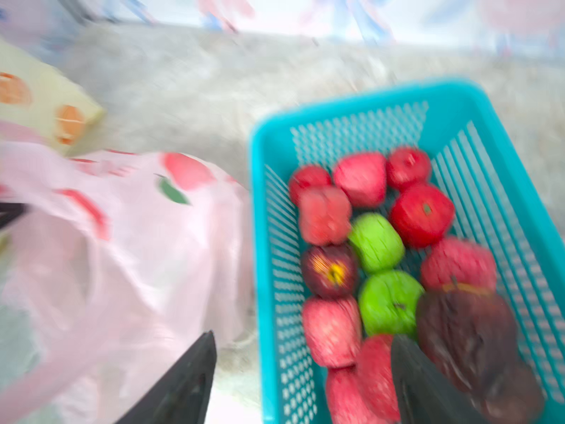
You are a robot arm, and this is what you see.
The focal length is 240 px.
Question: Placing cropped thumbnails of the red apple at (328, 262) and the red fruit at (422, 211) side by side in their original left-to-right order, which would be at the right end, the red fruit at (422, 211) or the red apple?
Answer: The red fruit.

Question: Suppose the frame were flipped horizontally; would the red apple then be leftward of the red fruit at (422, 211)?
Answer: No.

